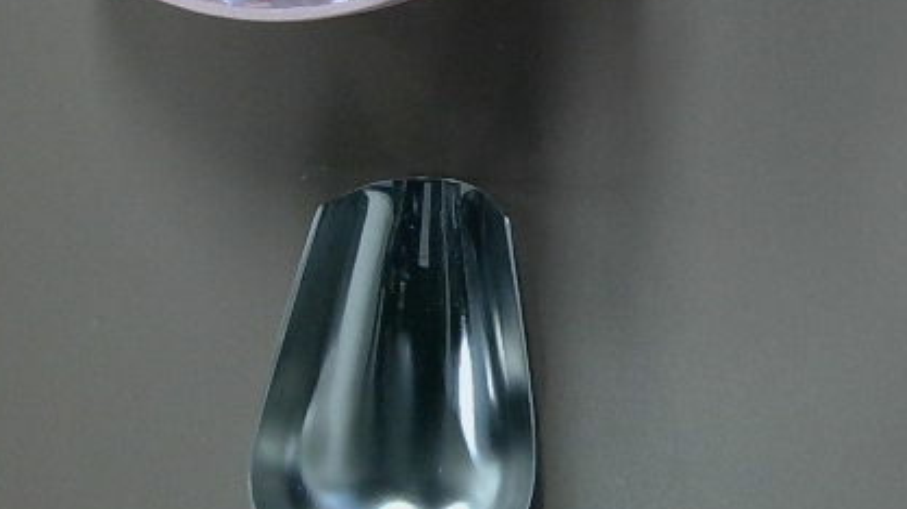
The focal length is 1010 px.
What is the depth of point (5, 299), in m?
0.389
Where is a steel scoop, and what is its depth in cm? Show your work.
Position in the image: (396, 405)
Endpoints: (257, 437), (536, 437)
Size in pixels = 536 − 257 = 279 px
True size ≈ 9.6 cm
Distance from the camera = focal length × true size ÷ size in pixels = 1010 × 9.6 ÷ 279 = 34.8 cm
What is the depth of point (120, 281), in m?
0.385
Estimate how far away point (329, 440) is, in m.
0.347
